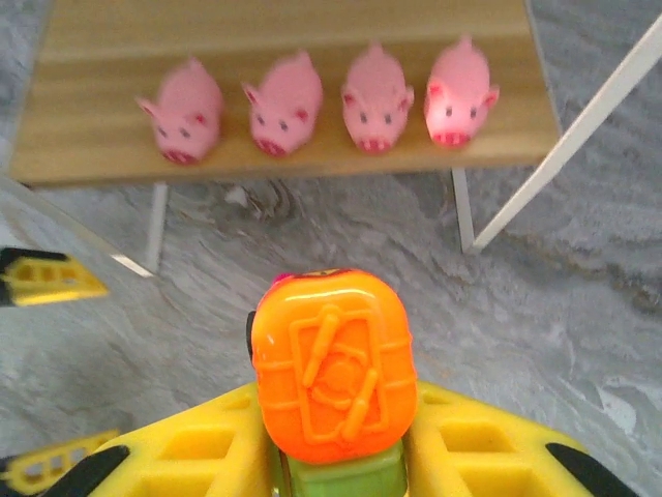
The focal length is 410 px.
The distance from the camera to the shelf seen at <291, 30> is 23.6 cm.
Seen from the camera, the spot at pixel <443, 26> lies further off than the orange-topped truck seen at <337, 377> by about 16.7 cm.
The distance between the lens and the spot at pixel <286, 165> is 20.6 cm.
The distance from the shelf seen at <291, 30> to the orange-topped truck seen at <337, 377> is 22.8 cm.
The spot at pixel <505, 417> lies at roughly 7.1 cm from the camera.
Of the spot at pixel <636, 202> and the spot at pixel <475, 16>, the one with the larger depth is the spot at pixel <636, 202>.
